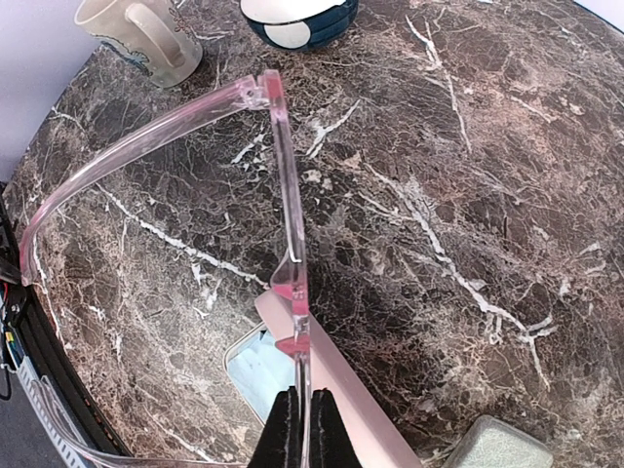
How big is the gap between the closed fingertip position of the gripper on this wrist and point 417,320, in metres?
0.158

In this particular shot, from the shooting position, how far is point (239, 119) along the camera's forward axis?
0.310 m

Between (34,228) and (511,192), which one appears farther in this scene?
(34,228)

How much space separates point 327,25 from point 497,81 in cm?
16.2

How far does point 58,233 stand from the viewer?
1.171 feet

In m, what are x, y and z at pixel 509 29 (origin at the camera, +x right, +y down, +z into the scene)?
(0.213, -0.211, 0.254)

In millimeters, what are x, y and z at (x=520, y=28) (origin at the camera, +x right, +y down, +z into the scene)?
(226, -214, 251)

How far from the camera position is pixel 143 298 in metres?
0.295

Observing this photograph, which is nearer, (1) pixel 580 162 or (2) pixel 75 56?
(1) pixel 580 162

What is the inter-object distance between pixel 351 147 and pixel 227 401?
0.236m

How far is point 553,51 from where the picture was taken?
0.237 m

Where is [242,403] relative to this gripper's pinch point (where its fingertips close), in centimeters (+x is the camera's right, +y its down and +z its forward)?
(-5.0, 8.6, 15.4)

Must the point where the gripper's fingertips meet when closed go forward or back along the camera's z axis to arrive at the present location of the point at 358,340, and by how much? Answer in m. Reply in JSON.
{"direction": "forward", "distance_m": 0.142}

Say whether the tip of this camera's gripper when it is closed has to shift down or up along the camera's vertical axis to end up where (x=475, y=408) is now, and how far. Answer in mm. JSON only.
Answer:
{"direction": "down", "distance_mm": 75}

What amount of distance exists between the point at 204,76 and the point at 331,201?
216 millimetres

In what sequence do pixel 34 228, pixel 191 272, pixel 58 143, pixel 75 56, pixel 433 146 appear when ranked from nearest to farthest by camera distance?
pixel 433 146 → pixel 191 272 → pixel 34 228 → pixel 58 143 → pixel 75 56

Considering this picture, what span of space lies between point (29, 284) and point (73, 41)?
41.0 centimetres

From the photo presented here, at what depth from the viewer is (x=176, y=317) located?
28.1 cm

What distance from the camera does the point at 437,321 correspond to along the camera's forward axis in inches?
8.79

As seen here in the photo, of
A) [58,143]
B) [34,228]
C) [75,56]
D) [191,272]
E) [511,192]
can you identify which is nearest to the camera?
[511,192]

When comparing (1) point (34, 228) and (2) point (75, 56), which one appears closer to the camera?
(1) point (34, 228)

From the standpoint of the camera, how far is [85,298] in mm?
319

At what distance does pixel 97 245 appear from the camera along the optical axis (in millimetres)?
329

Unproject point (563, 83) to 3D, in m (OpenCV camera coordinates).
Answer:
(0.247, -0.144, 0.228)

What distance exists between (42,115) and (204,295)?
49.8 cm

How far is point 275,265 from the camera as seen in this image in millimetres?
267

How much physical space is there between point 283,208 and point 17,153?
55.2cm
